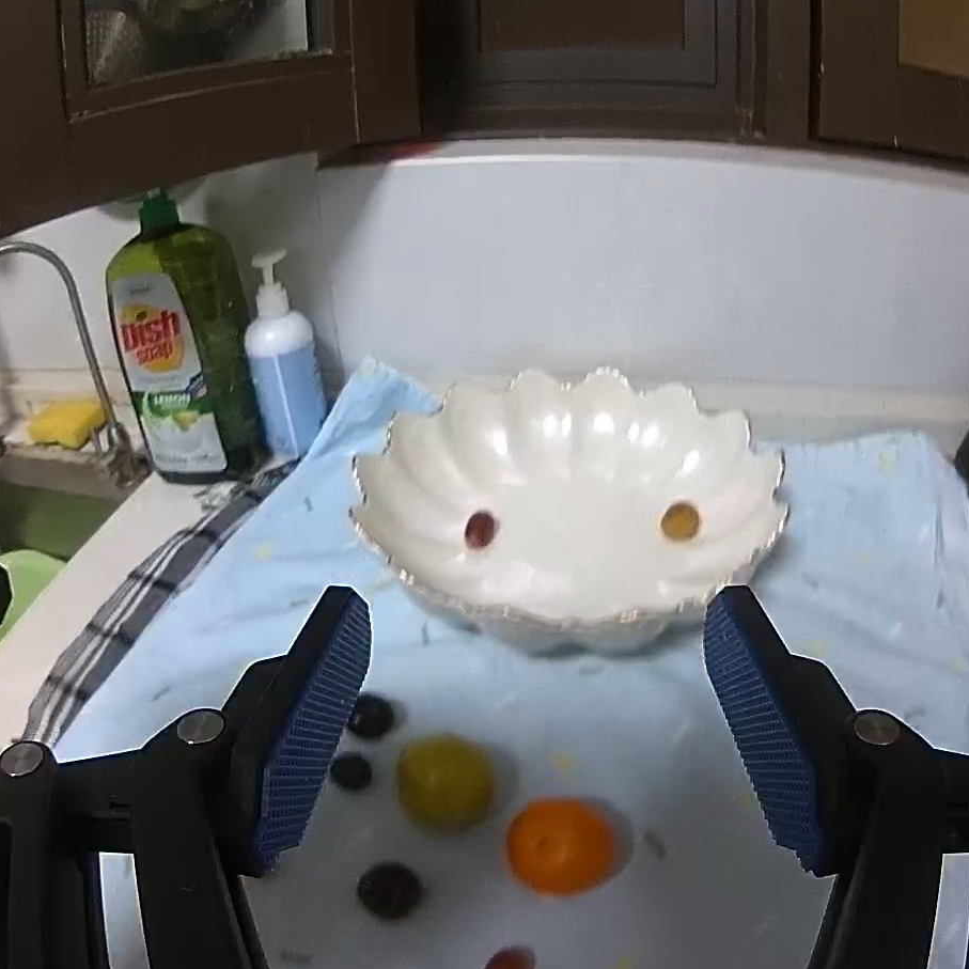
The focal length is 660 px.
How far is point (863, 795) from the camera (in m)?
0.064
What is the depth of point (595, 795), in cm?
28.2
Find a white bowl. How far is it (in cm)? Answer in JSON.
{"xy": [578, 471], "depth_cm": 52.0}
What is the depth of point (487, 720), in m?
0.325
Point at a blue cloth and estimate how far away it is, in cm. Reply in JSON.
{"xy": [678, 963], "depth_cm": 20.0}
